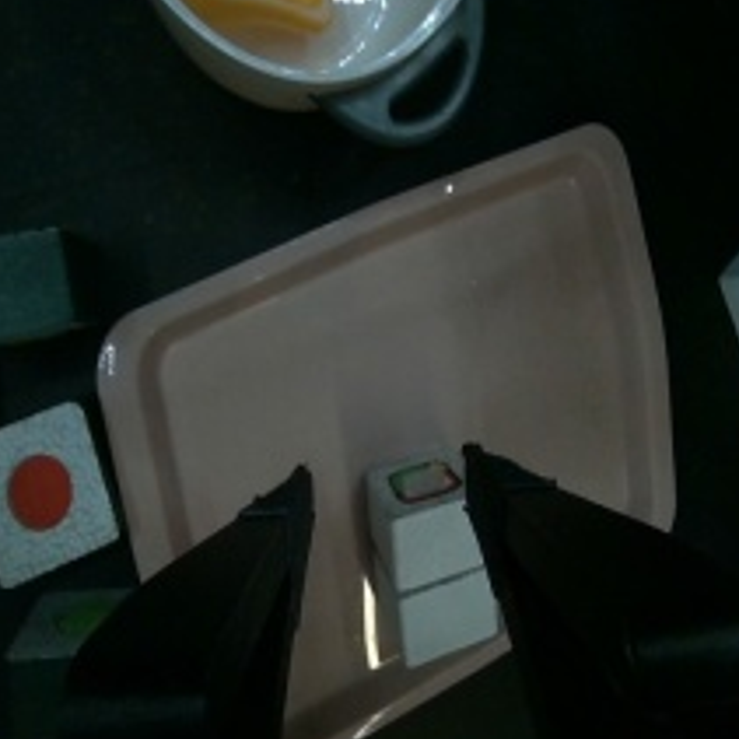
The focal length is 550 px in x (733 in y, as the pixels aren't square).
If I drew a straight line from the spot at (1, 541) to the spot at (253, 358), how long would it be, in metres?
0.096 metres
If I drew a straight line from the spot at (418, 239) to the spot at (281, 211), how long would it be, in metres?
0.056 metres
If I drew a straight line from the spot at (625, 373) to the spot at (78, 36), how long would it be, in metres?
0.249 metres
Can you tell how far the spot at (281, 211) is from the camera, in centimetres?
21.4 centimetres
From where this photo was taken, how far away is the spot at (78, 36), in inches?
7.5 inches
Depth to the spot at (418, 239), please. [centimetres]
22.9 centimetres
